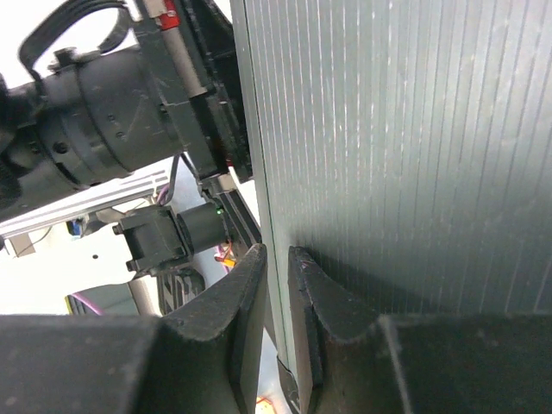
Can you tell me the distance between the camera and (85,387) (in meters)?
0.030

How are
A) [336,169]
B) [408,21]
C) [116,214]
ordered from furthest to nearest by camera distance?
1. [116,214]
2. [336,169]
3. [408,21]

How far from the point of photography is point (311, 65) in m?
0.088

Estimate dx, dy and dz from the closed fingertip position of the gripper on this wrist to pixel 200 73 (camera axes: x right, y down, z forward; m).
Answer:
(-0.034, -0.076, 0.014)

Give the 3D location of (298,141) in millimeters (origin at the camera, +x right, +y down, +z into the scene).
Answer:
(6, -18, 105)

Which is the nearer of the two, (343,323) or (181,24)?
(343,323)

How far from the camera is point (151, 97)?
16.4 cm

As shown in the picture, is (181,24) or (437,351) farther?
(181,24)

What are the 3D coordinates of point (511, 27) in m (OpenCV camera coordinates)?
(0.031, -0.024, 0.048)

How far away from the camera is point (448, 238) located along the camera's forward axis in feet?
0.227

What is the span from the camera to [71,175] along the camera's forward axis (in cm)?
17.8

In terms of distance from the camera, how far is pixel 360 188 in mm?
89

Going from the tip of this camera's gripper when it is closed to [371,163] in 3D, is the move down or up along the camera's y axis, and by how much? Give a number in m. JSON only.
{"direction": "up", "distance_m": 0.027}

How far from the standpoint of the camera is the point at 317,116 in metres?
0.093

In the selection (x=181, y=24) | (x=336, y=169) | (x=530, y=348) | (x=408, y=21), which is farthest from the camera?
(x=181, y=24)

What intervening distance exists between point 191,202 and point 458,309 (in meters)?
0.535

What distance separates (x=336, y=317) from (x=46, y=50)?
16.9 cm

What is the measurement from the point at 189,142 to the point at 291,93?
0.080 meters

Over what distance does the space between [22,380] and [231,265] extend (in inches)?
21.74

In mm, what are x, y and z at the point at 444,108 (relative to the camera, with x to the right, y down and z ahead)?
(28, -16, 60)

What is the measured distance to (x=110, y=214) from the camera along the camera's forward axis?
74.3 cm

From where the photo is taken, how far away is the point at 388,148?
0.075m

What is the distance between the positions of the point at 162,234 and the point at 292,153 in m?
0.396

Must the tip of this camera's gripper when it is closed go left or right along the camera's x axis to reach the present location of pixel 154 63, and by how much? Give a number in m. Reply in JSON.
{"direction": "left", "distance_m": 0.051}

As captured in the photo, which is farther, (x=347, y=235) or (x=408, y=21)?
(x=347, y=235)

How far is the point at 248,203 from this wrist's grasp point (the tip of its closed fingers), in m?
0.319

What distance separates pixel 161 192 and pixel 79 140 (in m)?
0.629
